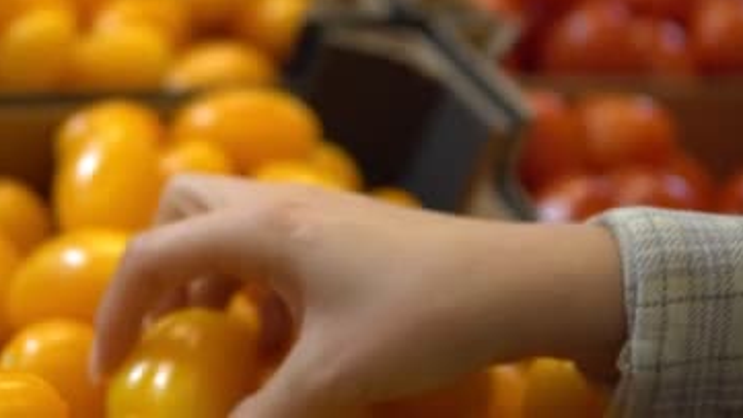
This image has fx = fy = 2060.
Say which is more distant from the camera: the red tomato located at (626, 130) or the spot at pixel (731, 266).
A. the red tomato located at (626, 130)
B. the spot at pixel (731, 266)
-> A. the red tomato located at (626, 130)
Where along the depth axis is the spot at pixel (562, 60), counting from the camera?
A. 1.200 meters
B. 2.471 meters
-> A. 1.200 meters
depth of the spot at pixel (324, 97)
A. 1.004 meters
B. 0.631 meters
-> A. 1.004 meters
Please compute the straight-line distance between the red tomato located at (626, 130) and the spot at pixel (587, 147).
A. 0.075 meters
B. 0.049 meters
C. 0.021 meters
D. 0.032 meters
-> C. 0.021 meters
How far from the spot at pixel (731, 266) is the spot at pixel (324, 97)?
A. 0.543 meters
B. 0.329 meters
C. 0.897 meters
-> B. 0.329 meters
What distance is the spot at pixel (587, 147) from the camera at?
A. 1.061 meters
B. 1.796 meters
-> A. 1.061 meters
